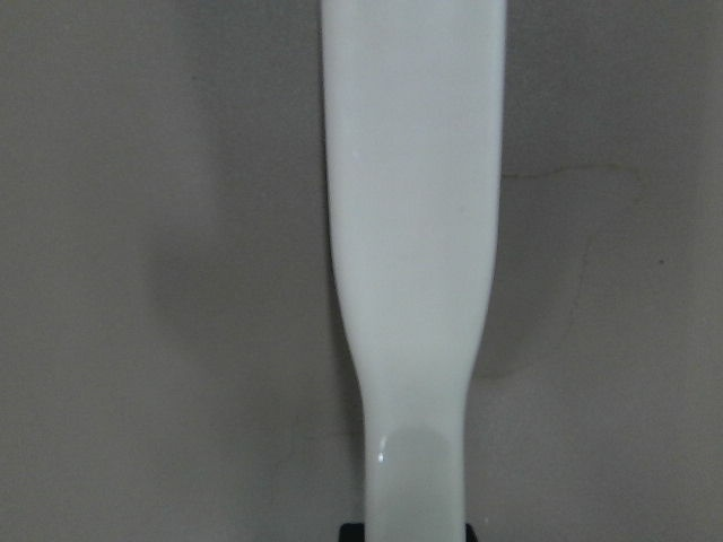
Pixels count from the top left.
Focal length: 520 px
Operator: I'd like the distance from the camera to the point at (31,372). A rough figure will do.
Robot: 0.19 meters
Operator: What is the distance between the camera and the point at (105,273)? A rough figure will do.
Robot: 0.18 meters
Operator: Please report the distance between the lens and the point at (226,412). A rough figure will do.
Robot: 0.19 meters
